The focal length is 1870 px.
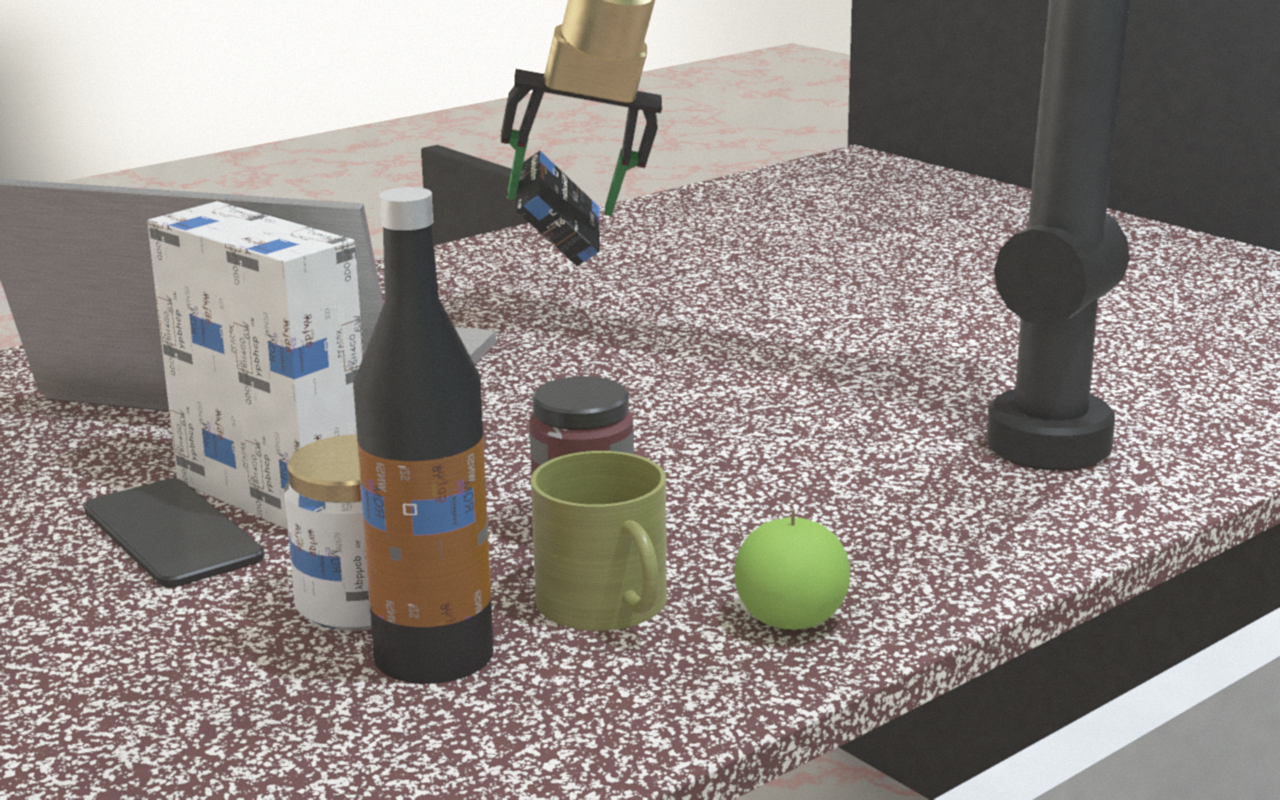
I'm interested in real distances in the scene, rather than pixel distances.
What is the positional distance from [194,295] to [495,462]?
0.27 meters

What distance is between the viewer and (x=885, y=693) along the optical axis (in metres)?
1.15

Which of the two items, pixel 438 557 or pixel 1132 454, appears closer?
pixel 438 557

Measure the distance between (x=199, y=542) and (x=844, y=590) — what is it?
46.0cm

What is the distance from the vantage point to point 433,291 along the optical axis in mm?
1091

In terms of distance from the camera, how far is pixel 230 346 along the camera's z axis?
1338 millimetres

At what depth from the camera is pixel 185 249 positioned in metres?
1.34

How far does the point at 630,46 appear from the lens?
5.112ft

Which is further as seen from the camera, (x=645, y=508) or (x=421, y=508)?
(x=645, y=508)

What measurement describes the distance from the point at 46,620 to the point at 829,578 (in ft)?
1.69

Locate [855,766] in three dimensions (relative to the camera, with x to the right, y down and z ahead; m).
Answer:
(0.306, 0.520, 2.657)

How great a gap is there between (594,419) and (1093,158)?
41.5 cm

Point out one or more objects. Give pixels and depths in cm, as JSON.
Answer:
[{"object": "phone", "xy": [173, 532], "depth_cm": 133.9}, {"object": "box", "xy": [558, 209], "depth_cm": 167.3}]

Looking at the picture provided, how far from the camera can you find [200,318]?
1353mm

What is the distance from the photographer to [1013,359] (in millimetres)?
1661

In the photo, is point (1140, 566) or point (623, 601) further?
point (1140, 566)

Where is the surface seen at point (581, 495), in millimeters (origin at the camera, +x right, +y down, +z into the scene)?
(-40, 65, 1269)

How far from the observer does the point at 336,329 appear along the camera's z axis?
1.32m
